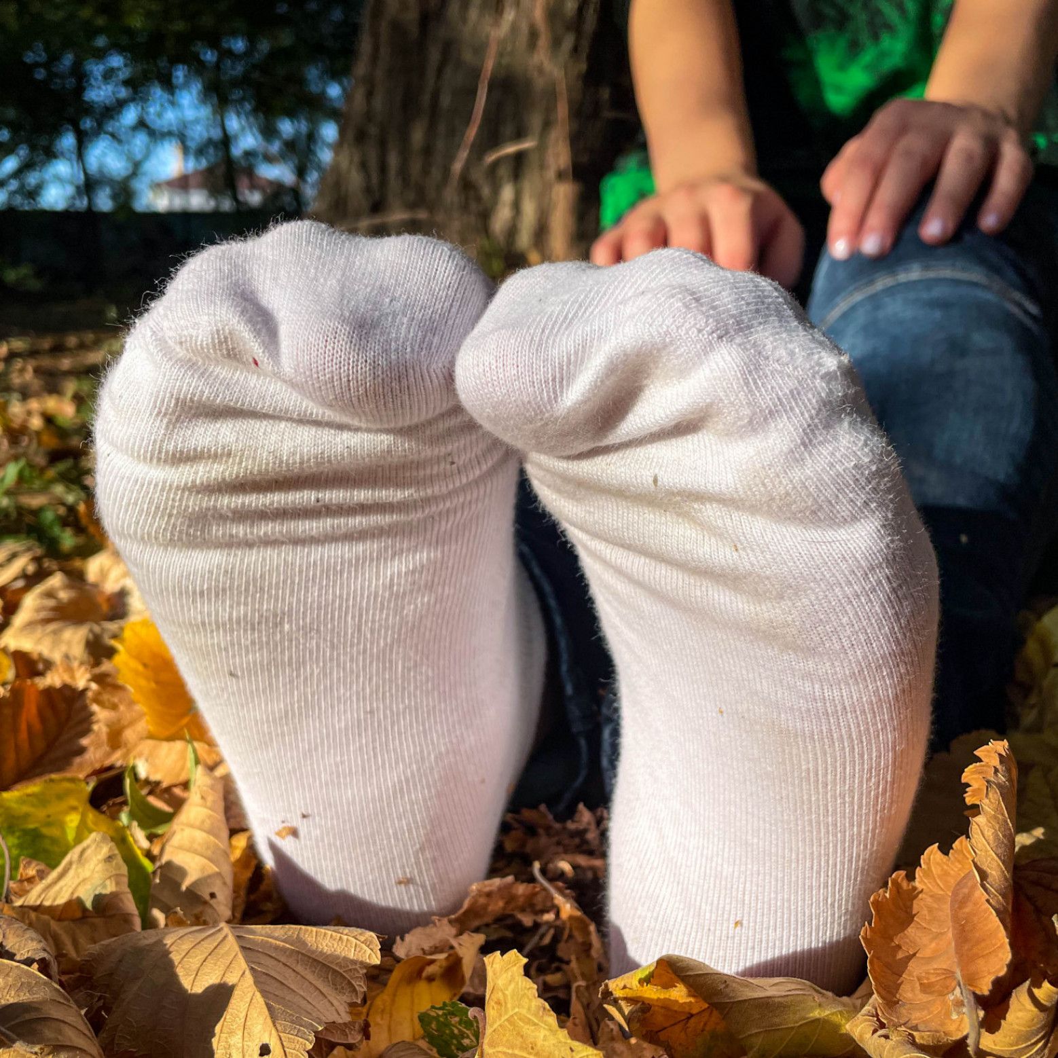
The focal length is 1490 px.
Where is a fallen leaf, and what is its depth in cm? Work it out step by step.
Location: (949, 917)
Edge pixels: (909, 1029), (1008, 748)
Size in pixels = √((1008 - 909)² + (1029 - 748)²) = 298 px
Real size ≈ 7.9 cm
Depth = focal length · real size / size in pixels = 1490 · 7.9 / 298 = 39.5 cm
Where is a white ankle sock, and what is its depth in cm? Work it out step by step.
Location: (726, 599)
Edge pixels: (641, 261), (826, 985)
Size in pixels = √((826 - 641)² + (985 - 261)²) = 747 px
Real size ≈ 20.5 cm
Depth = focal length · real size / size in pixels = 1490 · 20.5 / 747 = 40.9 cm
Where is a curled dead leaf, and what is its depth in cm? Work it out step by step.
Location: (195, 860)
Edge pixels: (189, 921), (208, 769)
Size in pixels = √((208 - 189)² + (921 - 769)²) = 153 px
Real size ≈ 4.9 cm
Depth = focal length · real size / size in pixels = 1490 · 4.9 / 153 = 47.7 cm
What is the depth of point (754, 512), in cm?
39.2
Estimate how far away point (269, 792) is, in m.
0.483
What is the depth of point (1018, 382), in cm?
55.0
